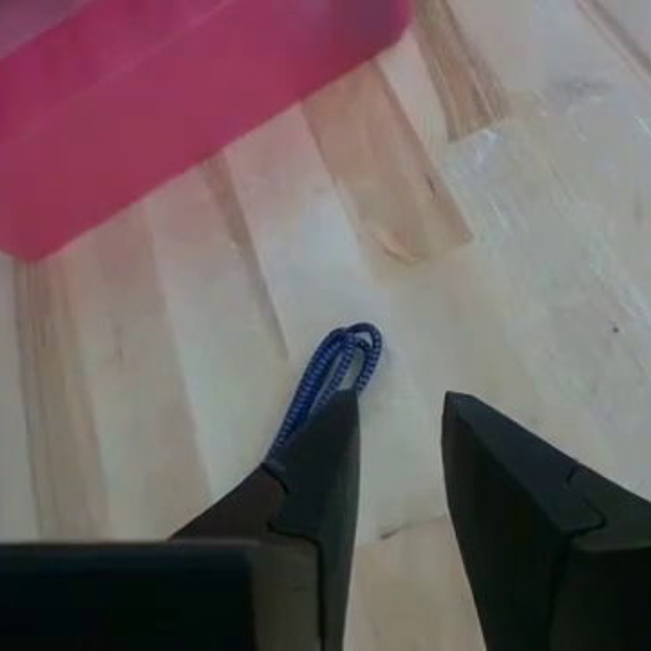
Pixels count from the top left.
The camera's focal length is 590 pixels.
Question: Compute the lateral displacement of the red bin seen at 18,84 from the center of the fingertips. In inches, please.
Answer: I'd say 8.5 inches left.

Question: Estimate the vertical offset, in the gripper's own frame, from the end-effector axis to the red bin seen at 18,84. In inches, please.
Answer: The gripper should go 2.6 inches up.

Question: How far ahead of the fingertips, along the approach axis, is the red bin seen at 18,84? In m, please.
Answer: Roughly 0.287 metres ahead of the tips.

